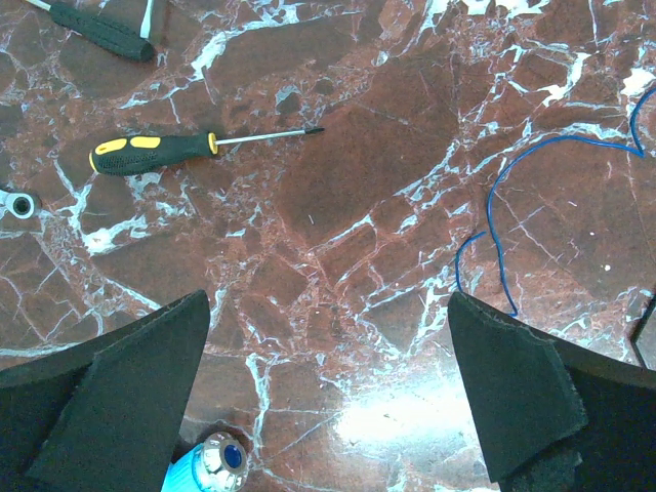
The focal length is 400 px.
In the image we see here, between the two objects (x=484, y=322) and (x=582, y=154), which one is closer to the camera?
(x=484, y=322)

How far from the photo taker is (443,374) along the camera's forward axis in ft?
0.902

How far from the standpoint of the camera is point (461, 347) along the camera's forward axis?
13.6 centimetres

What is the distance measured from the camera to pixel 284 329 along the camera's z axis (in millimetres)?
283

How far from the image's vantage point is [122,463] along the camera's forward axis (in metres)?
0.095

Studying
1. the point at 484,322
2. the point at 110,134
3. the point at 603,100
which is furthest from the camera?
the point at 110,134

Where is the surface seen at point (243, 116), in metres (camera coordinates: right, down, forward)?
(-0.060, -0.092, 0.280)

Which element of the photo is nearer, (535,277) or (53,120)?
(535,277)

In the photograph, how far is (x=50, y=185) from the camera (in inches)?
11.54

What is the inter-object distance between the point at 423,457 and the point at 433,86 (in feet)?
0.838

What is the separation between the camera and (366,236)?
0.905ft

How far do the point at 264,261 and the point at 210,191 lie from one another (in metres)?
0.063

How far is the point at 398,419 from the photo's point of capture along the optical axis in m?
0.279

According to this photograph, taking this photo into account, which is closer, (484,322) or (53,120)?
(484,322)

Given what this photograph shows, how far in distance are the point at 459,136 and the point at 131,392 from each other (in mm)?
245

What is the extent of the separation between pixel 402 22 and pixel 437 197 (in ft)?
0.397

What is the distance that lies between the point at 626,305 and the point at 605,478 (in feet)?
0.803

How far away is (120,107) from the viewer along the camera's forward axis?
11.29 inches

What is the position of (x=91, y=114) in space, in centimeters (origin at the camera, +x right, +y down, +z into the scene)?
(-17.3, -9.7, 28.9)

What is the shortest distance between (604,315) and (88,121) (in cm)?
38.5

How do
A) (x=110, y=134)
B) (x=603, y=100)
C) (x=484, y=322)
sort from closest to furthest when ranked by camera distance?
(x=484, y=322) → (x=603, y=100) → (x=110, y=134)

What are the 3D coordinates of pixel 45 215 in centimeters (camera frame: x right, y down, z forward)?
(-21.1, -2.3, 29.5)

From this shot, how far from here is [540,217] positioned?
266 mm
